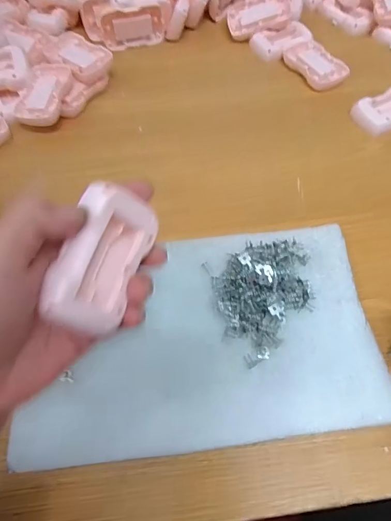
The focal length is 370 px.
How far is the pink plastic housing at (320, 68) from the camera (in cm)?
50.9
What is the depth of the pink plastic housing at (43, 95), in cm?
46.0
